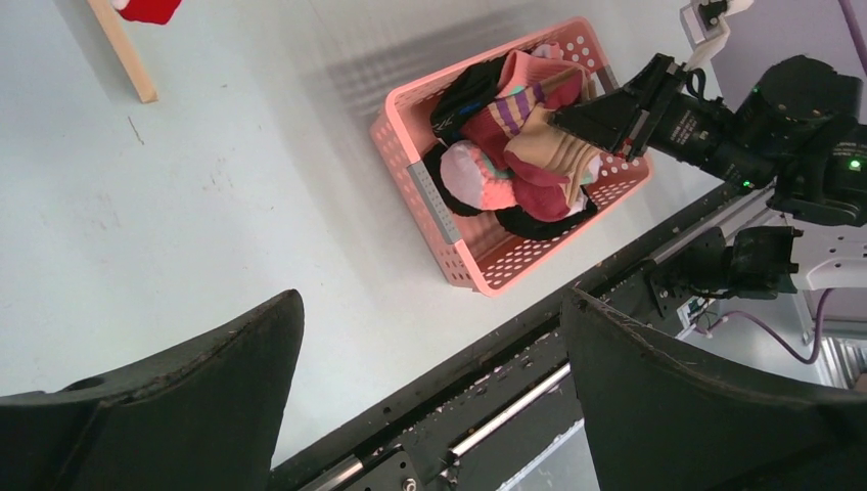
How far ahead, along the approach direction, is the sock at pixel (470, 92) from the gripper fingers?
31.8cm.
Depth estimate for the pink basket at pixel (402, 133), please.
38.4cm.
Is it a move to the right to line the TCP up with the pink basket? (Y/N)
N.
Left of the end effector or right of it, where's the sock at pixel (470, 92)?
Right.
